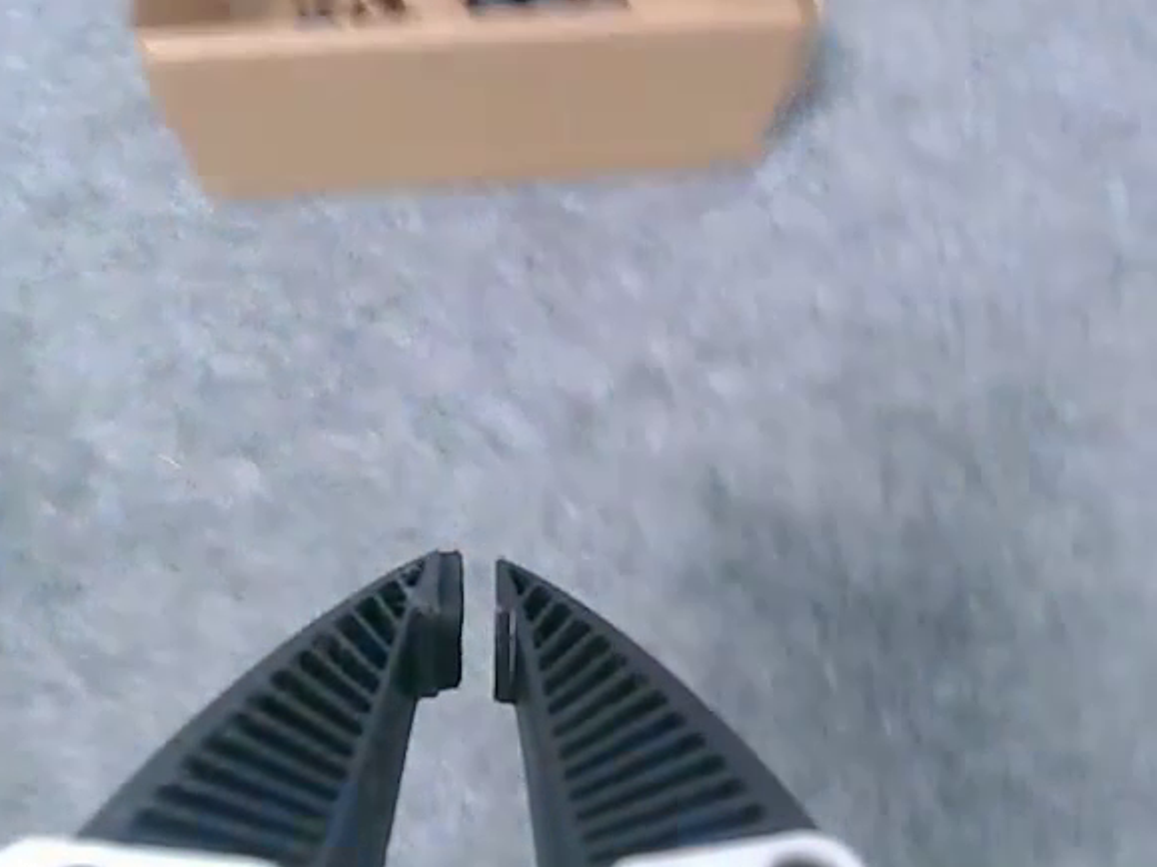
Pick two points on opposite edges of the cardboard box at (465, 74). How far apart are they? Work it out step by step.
Actual size ≈ 18.9 cm
Endpoints: (148, 74), (802, 74)
Apparent size = 802 - 148 = 654 px
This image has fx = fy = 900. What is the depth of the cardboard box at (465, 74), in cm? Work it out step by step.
Distance from the camera = focal length × actual size / apparent size = 900 × 18.9 / 654 = 26.0 cm
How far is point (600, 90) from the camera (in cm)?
27.2
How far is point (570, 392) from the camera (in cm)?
28.0
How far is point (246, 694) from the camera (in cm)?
9.7
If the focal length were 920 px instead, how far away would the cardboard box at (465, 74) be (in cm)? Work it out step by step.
Distance from the camera = focal length × actual size / apparent size = 920 × 18.9 / 654 = 26.6 cm
